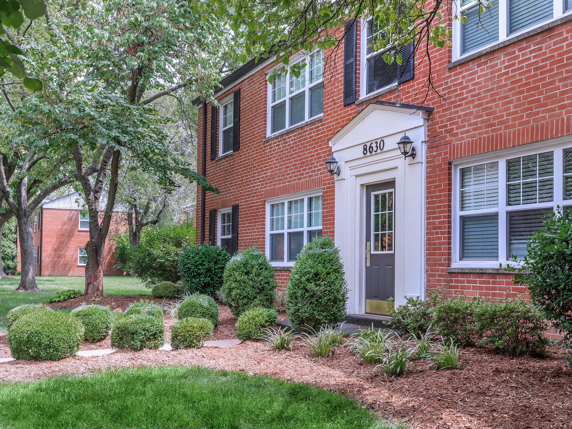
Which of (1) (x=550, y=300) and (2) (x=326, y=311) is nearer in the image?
(1) (x=550, y=300)

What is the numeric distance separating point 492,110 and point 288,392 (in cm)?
465

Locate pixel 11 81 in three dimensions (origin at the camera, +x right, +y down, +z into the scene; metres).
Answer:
(-8.44, -4.10, 15.98)

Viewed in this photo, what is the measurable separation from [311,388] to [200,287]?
781 cm

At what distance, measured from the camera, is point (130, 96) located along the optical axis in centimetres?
1394

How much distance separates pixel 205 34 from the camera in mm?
13090

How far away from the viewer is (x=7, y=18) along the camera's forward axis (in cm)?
231

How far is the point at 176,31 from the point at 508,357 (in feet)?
33.2

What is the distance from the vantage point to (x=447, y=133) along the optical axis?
7.47m

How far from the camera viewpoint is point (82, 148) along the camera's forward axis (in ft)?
52.7

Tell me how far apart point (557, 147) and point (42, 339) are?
261 inches

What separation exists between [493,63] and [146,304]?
6592 millimetres

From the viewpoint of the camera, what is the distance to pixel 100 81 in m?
12.2

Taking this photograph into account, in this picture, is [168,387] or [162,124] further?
[162,124]

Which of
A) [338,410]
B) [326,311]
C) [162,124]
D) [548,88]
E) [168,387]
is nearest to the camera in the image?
[338,410]

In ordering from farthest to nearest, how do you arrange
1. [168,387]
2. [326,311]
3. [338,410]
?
[326,311], [168,387], [338,410]

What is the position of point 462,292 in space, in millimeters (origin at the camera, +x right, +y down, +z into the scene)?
(2421, 1072, 7036)

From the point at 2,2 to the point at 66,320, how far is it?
17.2ft

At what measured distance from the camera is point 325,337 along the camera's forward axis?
651 centimetres

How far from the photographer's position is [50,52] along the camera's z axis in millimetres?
11977

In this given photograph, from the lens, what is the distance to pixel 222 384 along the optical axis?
4965 mm

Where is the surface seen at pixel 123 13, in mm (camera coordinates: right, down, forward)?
(-4022, -4961, 12787)
